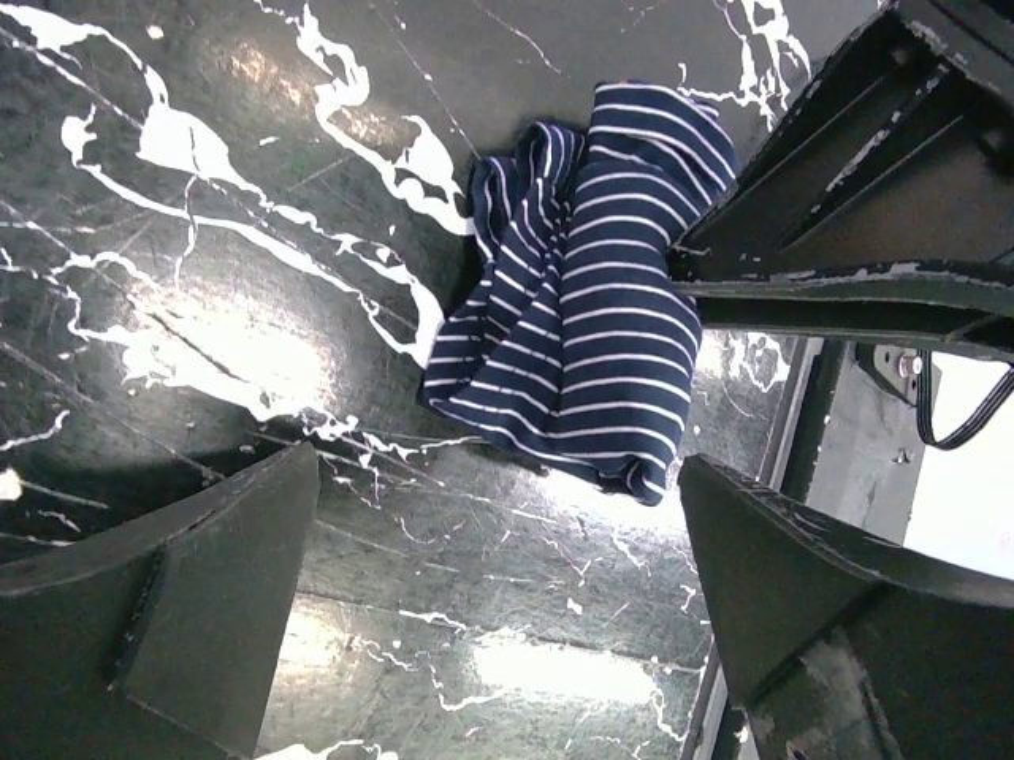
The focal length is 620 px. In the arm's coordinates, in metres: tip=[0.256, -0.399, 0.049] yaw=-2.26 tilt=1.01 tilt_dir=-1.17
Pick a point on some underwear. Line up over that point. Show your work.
Underwear: pixel (587, 285)
Going straight down, the gripper lands at: (429, 450)
Error right in the image ≈ 0.029 m
Error up in the image ≈ 0.046 m
Image right, in the arm's axes = (cos(yaw), sin(yaw)) = (cos(-2.26), sin(-2.26)) = (-0.636, -0.772)
Image up, in the arm's axes = (-sin(yaw), cos(yaw)) = (0.772, -0.636)
Move = error right * image right + error up * image up = 0.029 * (-0.636, -0.772) + 0.046 * (0.772, -0.636) = (0.017, -0.052) m
New position = tip + move = (0.256, -0.399) + (0.017, -0.052) = (0.273, -0.451) m
Length of the move = sqrt(0.017^2 + (-0.052)^2) = 0.055 m
Lined up before moving (within 0.02 m)? 0.055 >= 0.02, so no
